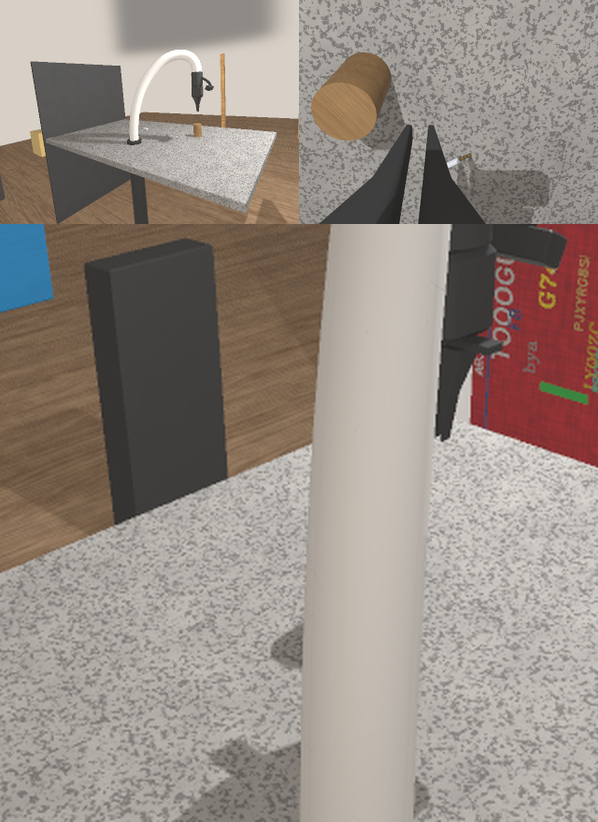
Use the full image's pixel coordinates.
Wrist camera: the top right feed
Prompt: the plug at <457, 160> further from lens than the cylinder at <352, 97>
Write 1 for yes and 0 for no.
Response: 1

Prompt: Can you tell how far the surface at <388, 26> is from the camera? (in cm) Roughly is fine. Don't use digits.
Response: twenty-eight centimetres

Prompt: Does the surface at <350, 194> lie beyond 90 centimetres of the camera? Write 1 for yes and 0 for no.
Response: 0

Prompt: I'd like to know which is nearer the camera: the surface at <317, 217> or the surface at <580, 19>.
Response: the surface at <580, 19>

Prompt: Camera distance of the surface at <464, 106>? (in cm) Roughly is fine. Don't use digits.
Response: thirty-two centimetres

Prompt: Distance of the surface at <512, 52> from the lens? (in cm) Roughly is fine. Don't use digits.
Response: twenty-nine centimetres

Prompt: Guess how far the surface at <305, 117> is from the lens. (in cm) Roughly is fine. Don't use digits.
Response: thirty-two centimetres

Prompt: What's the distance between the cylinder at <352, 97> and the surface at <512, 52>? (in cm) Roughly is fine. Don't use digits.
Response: fifteen centimetres

